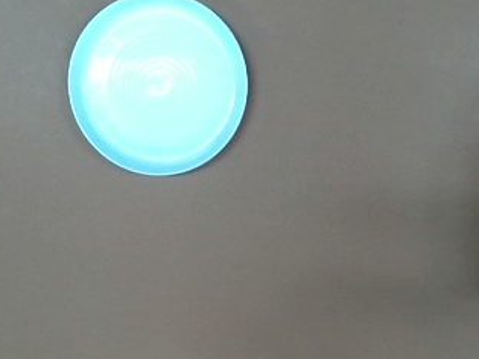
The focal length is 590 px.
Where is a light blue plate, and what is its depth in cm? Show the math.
Pixel: (157, 75)
Edges: (69, 83), (247, 83)
Size in pixels = 247 - 69 = 178 px
True size: about 18.4 cm
Depth = focal length * true size / size in pixels = 590 * 18.4 / 178 = 61.0 cm
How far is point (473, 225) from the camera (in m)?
0.642
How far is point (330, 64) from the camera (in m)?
0.614
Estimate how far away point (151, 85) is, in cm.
61.2
